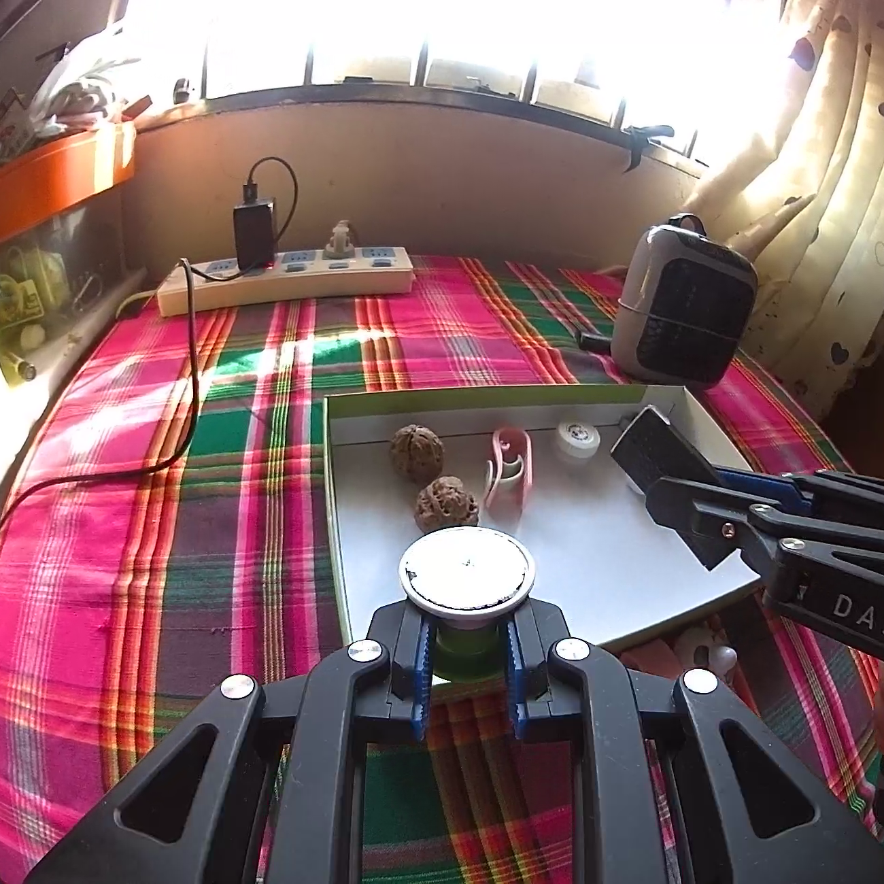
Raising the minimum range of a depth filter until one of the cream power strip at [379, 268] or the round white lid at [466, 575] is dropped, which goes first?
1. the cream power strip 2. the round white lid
2
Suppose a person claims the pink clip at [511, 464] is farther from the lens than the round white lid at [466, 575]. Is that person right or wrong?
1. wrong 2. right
2
